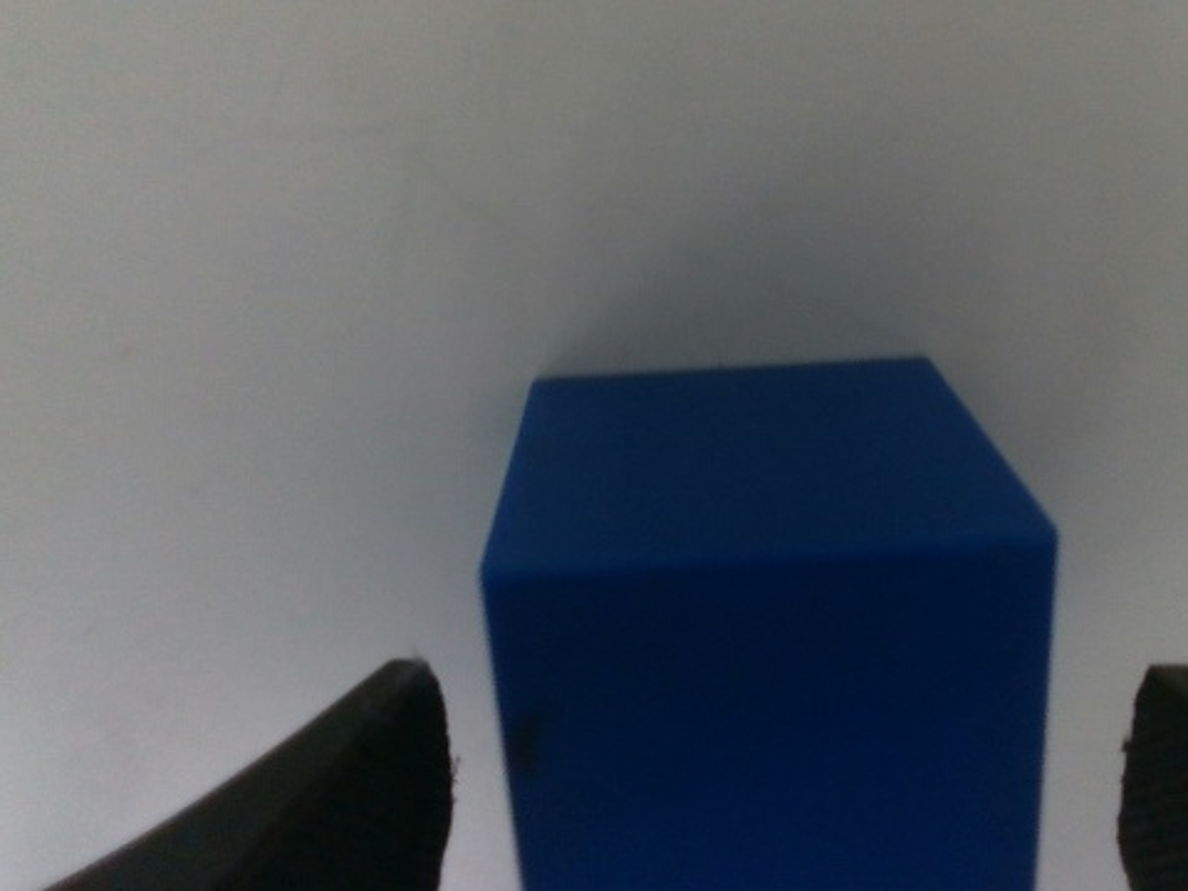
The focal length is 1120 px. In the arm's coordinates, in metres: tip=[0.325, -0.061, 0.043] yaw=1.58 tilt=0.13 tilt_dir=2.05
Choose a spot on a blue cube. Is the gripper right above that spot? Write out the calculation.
Blue cube: pixel (768, 570)
Where the gripper would land: (782, 753)
Offset right in the image ≈ -0.004 m
Offset up in the image ≈ 0.028 m
Image right, in the arm's axes = (cos(yaw), sin(yaw)) = (cos(1.58), sin(1.58)) = (-0.009, 1.000)
Image up, in the arm's axes = (-sin(yaw), cos(yaw)) = (-1.000, -0.009)
Move = offset right · image right + offset up · image up = -0.004 · (-0.009, 1.000) + 0.028 · (-1.000, -0.009) = (-0.028, -0.004) m
New position = tip + move = (0.325, -0.061) + (-0.028, -0.004) = (0.297, -0.065) m
Distance to move = √((-0.028)² + (-0.004)²) = 0.028 m
Lined up (within 0.02 m)? 0.028 ≥ 0.02, so no
